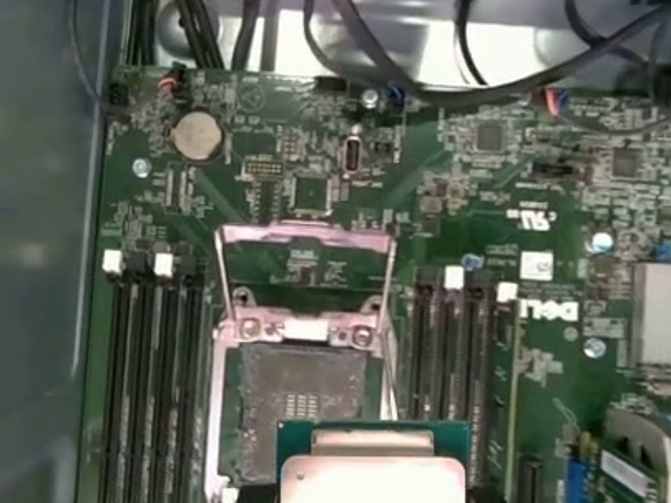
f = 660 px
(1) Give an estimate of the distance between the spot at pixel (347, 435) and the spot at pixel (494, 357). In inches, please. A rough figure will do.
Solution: approximately 5 inches
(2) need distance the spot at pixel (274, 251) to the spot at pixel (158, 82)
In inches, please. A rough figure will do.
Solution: approximately 3 inches
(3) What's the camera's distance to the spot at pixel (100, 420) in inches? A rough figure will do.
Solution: approximately 11 inches
